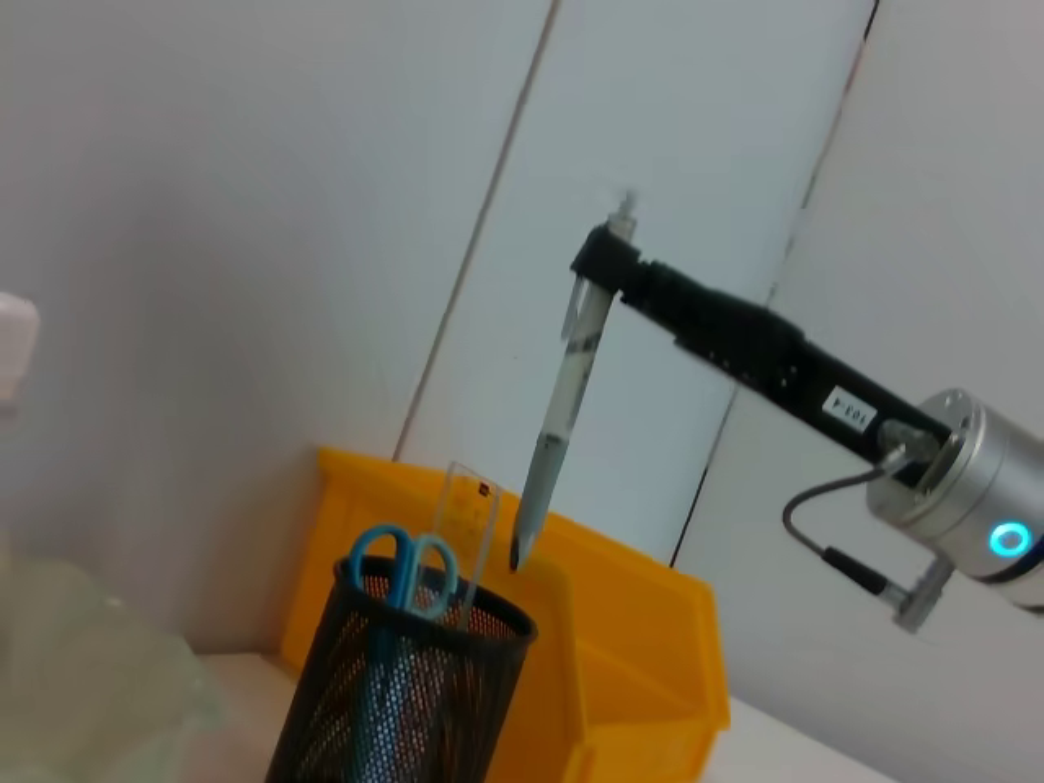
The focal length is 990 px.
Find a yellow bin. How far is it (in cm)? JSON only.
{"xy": [645, 661], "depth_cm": 54.4}
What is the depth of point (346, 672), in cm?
35.7
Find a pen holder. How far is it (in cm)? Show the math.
Location: (400, 694)
Edges: (305, 662), (501, 726)
Size in pixels = √((501 - 305)² + (726 - 662)²) = 206 px
Real size ≈ 7.6 cm
Distance = focal length × real size / size in pixels = 990 × 7.6 / 206 = 36.5 cm
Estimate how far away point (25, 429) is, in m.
0.431
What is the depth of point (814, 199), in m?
0.887
